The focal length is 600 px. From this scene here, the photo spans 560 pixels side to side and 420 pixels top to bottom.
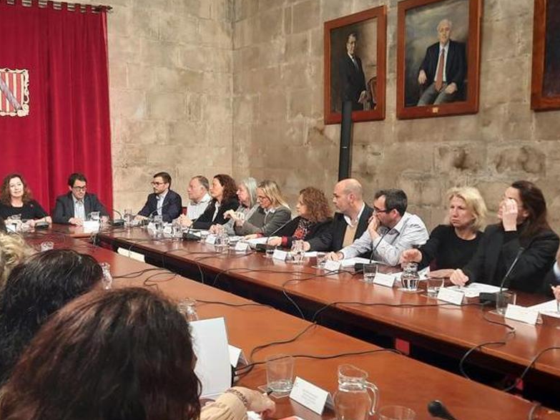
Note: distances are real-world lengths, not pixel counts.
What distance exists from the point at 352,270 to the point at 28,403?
2764 mm

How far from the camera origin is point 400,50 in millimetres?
5939

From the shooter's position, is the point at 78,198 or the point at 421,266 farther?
the point at 78,198

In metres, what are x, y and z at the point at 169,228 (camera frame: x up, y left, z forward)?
(-0.16, 0.95, 5.15)

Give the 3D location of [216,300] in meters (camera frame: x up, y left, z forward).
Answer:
(-0.42, 0.30, 2.80)

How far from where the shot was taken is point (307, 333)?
2259 mm

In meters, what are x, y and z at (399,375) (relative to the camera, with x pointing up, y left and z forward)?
(-0.49, -0.36, 1.82)

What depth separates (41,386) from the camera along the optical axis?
0.84 m

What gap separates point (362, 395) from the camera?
4.77 ft

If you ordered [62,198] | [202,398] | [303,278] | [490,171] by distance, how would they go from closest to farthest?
1. [202,398]
2. [303,278]
3. [490,171]
4. [62,198]

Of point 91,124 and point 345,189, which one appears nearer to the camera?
point 345,189

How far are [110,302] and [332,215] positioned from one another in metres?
4.38

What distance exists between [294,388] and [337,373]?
0.57 feet

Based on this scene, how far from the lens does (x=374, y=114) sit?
20.6 feet

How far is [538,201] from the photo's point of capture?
3.45 meters

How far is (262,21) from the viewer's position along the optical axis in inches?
304

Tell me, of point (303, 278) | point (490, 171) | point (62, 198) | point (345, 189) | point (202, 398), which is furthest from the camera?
point (62, 198)

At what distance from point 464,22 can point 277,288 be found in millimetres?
3449

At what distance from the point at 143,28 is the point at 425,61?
3673 mm

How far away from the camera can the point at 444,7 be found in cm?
553

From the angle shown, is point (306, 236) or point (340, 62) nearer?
point (306, 236)

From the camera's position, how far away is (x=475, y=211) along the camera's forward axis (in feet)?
11.8

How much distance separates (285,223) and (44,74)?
362 centimetres
